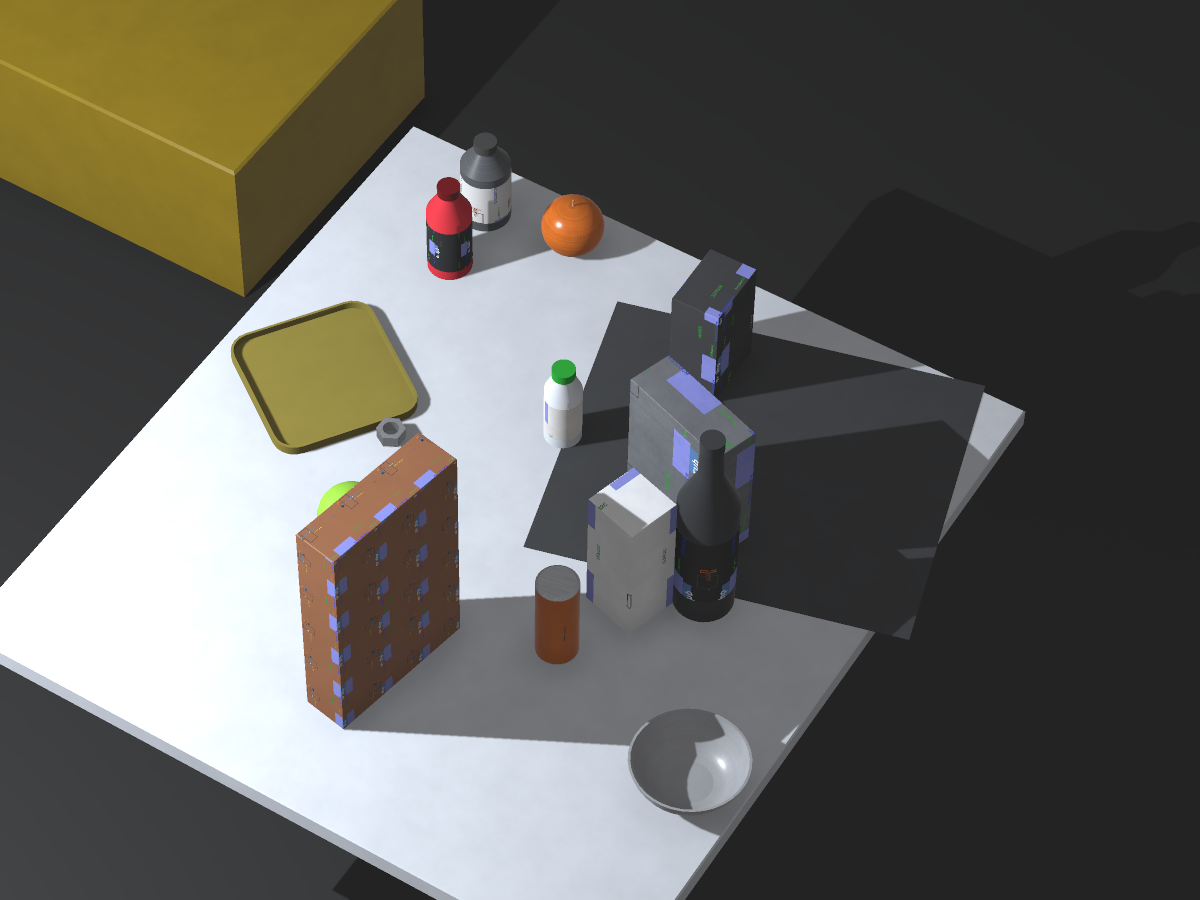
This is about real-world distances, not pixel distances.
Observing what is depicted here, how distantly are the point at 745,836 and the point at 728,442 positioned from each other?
81.6cm

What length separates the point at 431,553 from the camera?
4557 millimetres

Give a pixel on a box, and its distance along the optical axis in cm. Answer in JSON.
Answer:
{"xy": [714, 320], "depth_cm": 483.5}

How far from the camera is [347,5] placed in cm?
586.7

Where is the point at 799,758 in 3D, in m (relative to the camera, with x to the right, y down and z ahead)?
(0.271, 0.419, 5.358)

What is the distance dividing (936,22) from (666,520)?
6.107 ft

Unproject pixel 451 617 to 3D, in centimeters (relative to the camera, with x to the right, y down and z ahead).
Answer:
(-17.6, 19.9, 469.3)

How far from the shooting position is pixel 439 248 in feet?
16.510

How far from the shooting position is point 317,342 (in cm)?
500.2

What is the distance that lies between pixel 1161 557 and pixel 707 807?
1252 mm

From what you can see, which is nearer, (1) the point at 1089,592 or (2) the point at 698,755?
(2) the point at 698,755

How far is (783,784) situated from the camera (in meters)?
5.331

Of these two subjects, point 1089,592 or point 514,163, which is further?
point 514,163

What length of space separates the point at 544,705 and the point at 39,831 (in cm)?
93.5

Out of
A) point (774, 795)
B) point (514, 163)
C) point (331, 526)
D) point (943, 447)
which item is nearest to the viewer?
point (331, 526)

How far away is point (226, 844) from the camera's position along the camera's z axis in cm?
525.6

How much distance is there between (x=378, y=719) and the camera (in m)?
4.642

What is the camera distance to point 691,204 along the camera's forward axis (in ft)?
19.667

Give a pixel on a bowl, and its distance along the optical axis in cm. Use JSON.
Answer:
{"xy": [689, 761], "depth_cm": 460.7}
